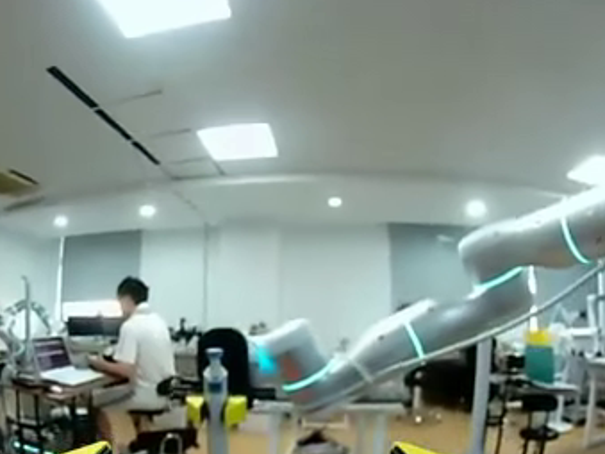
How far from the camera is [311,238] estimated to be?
5455mm

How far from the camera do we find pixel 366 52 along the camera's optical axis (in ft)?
7.019

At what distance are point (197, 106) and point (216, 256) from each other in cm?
311.3

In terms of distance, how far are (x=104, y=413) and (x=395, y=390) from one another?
193.2cm

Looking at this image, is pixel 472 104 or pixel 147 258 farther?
pixel 147 258

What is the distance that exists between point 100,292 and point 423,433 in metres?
5.038

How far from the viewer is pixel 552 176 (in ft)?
11.865

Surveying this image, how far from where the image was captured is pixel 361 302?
17.079 ft

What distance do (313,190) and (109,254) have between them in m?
3.505

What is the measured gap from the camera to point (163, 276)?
210.46 inches

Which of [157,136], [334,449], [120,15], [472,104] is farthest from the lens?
[157,136]

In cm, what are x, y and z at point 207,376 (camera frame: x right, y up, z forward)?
(-9.7, -15.4, 36.3)

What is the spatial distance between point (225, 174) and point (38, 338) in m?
2.602

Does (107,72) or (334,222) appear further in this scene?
(334,222)

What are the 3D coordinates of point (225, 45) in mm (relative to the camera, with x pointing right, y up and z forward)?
(-402, 1088, 2026)

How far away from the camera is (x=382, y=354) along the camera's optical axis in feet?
1.925

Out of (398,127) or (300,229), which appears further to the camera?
(300,229)

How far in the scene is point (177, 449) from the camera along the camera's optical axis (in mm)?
1531

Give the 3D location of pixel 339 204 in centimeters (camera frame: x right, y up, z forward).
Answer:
(47.2, 28.7, 477.0)

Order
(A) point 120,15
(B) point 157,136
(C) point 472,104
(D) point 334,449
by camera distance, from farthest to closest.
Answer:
(B) point 157,136
(C) point 472,104
(D) point 334,449
(A) point 120,15

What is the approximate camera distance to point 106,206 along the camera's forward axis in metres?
4.293

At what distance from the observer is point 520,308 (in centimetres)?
56.1

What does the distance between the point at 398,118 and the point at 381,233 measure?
2764mm
